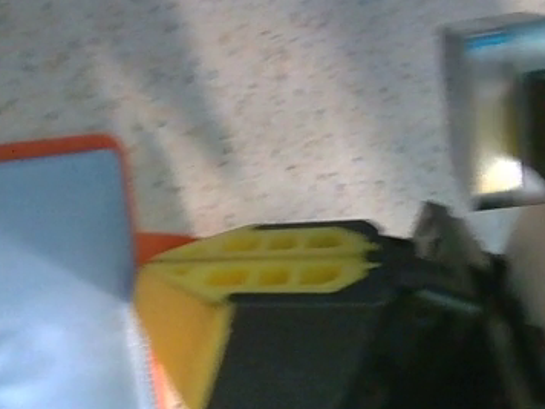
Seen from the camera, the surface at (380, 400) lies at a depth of 0.148 m.
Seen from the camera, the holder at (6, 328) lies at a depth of 0.146 m.
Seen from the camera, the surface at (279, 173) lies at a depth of 0.219 m.
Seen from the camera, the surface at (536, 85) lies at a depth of 0.120 m.
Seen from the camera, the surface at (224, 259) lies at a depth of 0.162 m.
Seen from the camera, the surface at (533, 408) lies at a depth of 0.115 m.
